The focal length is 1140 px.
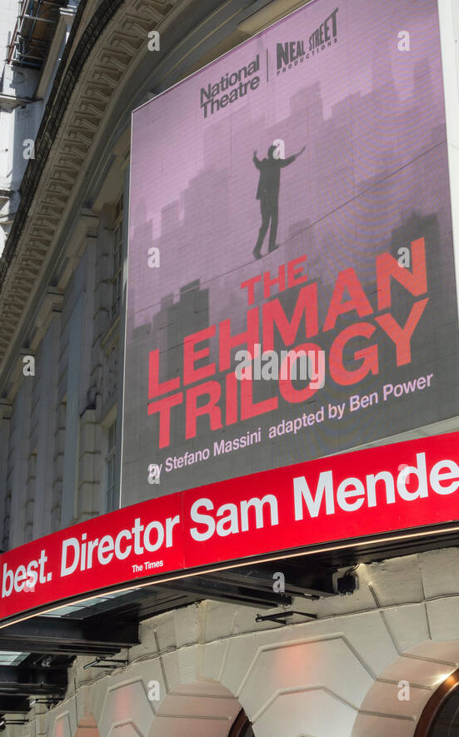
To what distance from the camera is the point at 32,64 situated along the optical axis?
110ft

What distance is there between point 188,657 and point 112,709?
7.84 feet

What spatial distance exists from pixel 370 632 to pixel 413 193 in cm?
480

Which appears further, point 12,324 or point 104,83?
point 12,324

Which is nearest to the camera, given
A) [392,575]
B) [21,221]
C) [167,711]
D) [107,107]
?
[392,575]

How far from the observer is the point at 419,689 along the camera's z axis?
11858mm

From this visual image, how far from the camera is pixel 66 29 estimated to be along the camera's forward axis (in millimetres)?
29318

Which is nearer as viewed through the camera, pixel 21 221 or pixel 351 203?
pixel 351 203

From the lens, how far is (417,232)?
12414 mm

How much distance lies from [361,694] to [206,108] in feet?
28.6

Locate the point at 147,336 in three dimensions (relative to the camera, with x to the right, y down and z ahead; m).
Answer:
(-1.16, -0.46, 16.22)

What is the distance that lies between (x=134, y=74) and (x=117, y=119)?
1087 millimetres

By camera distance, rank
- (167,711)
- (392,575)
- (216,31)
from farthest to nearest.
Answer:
1. (216,31)
2. (167,711)
3. (392,575)

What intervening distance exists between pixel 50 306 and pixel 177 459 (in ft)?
37.9

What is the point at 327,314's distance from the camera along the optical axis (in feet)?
43.5

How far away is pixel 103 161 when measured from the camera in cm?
2172

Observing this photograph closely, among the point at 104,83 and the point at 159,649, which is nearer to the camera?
the point at 159,649

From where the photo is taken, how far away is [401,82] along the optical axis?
13203 millimetres

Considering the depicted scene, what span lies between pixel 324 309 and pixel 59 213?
42.0 ft

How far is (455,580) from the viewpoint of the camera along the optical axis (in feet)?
35.9

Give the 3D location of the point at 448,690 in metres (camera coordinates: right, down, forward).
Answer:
(2.34, 3.45, 12.00)

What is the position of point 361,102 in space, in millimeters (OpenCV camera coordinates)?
(1587, -3178, 13687)

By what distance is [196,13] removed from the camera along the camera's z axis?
18.3 metres
